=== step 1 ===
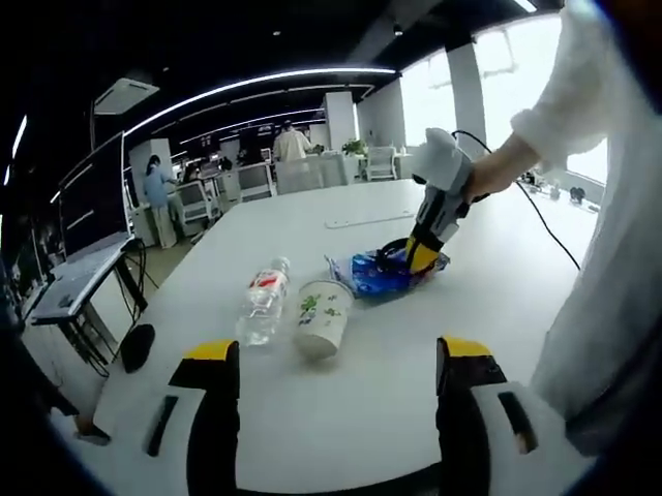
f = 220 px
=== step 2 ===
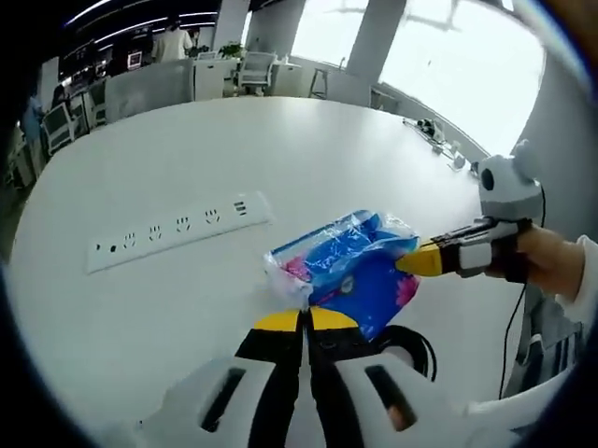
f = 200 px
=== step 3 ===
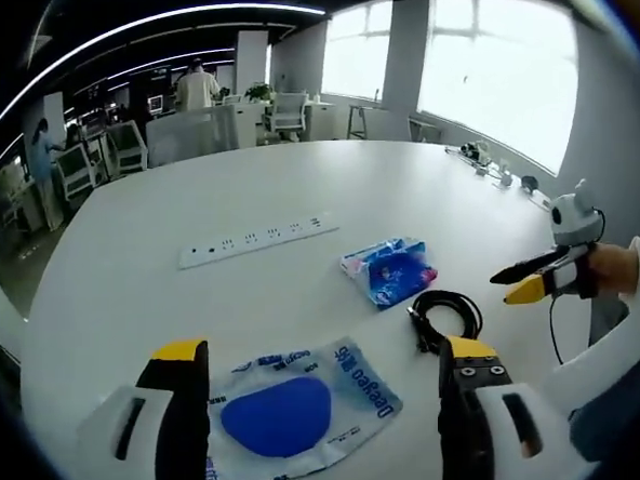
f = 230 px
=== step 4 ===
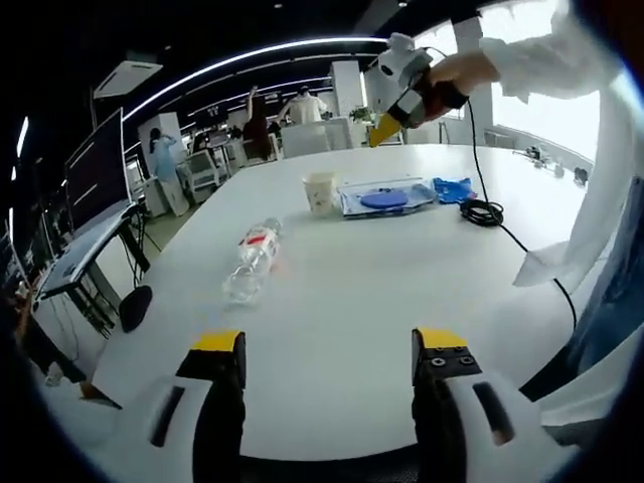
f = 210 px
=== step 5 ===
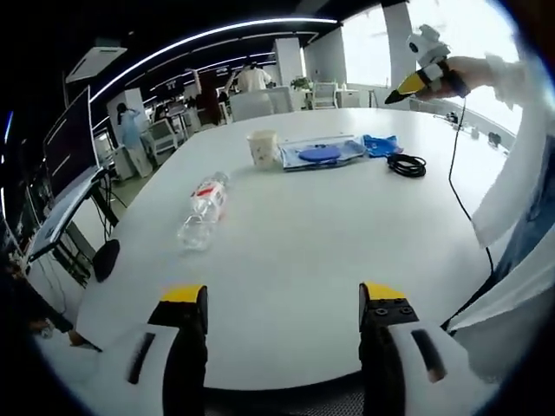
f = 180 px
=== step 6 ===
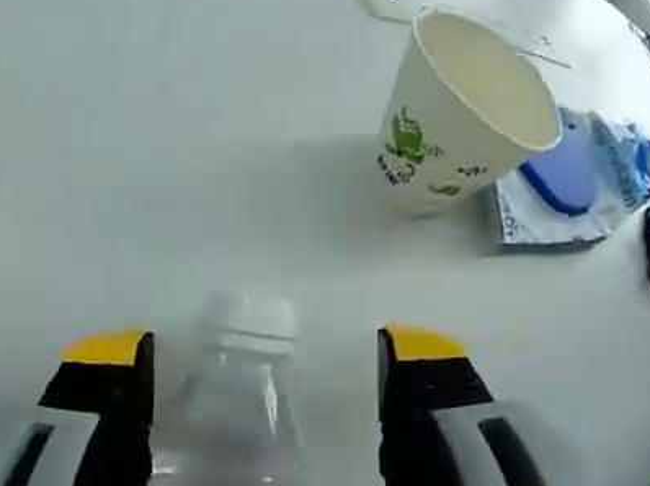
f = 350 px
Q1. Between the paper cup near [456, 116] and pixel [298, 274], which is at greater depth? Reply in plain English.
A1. Measured from the camera, the farther of the paper cup near [456, 116] and pixel [298, 274] is pixel [298, 274].

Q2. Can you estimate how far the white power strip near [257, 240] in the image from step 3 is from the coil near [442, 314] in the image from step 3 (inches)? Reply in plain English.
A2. Straight-line distance, the coil near [442, 314] in the image from step 3 to the white power strip near [257, 240] in the image from step 3: 12.5 in.

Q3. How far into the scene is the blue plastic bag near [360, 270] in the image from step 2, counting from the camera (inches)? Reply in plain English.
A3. The photo places the blue plastic bag near [360, 270] in the image from step 2 at a depth of 6.0 in.

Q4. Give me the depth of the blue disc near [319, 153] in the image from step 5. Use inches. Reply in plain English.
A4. The estimated depth of the blue disc near [319, 153] in the image from step 5 from the camera is 17.3 in.

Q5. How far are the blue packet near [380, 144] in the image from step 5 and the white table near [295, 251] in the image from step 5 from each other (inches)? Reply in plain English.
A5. The actual distance between the blue packet near [380, 144] in the image from step 5 and the white table near [295, 251] in the image from step 5 is close to 16.4 in.

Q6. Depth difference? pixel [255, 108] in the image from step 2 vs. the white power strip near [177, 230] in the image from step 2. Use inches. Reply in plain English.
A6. With the white power strip near [177, 230] in the image from step 2 set to zero depth, pixel [255, 108] in the image from step 2 sits at 13.0 in.

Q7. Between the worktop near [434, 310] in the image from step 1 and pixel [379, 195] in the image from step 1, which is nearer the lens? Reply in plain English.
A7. Looking at pixel [379, 195] in the image from step 1 and the worktop near [434, 310] in the image from step 1, what sits nearer the lens is the worktop near [434, 310] in the image from step 1.

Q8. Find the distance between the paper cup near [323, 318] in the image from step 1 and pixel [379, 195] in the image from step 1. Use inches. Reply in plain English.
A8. A straight line from the paper cup near [323, 318] in the image from step 1 to pixel [379, 195] in the image from step 1 would be 29.8 in long.

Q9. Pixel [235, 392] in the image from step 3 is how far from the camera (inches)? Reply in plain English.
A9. The distance between the lens and pixel [235, 392] in the image from step 3 is 7.2 in.

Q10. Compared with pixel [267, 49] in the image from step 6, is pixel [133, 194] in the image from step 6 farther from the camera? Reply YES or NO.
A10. NO.

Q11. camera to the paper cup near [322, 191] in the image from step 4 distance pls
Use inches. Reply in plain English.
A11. In camera coordinates, the paper cup near [322, 191] in the image from step 4 has a depth of 15.9 in.

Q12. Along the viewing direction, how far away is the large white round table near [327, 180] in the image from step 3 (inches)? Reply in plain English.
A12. The large white round table near [327, 180] in the image from step 3 is at a depth of 23.8 in.

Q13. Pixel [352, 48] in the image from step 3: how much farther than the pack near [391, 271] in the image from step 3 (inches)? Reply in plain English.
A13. The offset in depth of pixel [352, 48] in the image from step 3 relative to the pack near [391, 271] in the image from step 3 is 93.0 in.

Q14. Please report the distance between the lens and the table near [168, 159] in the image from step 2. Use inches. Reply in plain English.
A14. The distance between the lens and the table near [168, 159] in the image from step 2 is 11.7 in.

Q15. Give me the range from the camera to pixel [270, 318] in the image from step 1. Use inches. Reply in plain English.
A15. The camera sees pixel [270, 318] in the image from step 1 at a depth of 10.7 in.

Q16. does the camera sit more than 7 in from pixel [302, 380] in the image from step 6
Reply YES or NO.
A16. NO.

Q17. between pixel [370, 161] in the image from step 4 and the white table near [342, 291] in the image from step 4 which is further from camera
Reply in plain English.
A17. From the camera's viewpoint, the farther of pixel [370, 161] in the image from step 4 and the white table near [342, 291] in the image from step 4 is pixel [370, 161] in the image from step 4.

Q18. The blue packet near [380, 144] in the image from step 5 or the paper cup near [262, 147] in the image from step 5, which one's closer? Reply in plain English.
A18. In the depth comparison of the paper cup near [262, 147] in the image from step 5 and the blue packet near [380, 144] in the image from step 5, the closer one is the paper cup.

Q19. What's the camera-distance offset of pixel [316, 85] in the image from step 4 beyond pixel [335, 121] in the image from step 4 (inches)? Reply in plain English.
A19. The depth gap between pixel [335, 121] in the image from step 4 and the farther pixel [316, 85] in the image from step 4 is 147.7 in.

